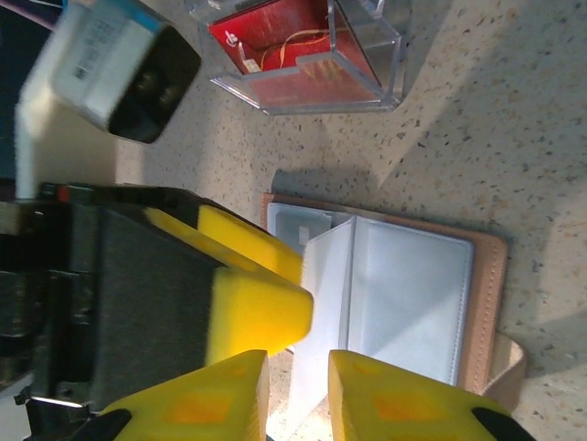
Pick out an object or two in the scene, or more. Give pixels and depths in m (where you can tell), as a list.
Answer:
- upright pocket leaf (325, 301): 0.196 m
- clear box (369, 76)

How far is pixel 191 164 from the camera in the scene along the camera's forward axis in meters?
0.346

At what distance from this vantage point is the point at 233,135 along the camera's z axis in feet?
0.950

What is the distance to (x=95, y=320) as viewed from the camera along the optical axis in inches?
4.43

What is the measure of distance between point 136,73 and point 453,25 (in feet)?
0.416

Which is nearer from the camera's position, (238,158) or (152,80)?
(152,80)

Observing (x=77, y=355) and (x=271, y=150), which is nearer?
(x=77, y=355)

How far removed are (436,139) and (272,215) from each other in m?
0.117

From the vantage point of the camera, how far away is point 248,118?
0.895 ft

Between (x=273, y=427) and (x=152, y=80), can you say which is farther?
(x=273, y=427)

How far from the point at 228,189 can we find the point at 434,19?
0.189 metres

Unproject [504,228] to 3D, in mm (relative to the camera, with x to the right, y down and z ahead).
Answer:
(84, 3, 152)

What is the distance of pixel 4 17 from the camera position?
62.9 centimetres

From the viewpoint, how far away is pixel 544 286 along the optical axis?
0.469 ft

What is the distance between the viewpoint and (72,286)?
4.52 inches

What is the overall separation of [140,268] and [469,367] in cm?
13.8

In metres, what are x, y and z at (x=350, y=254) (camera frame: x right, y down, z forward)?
(0.030, 0.018, 0.202)

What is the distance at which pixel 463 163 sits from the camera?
0.530 feet
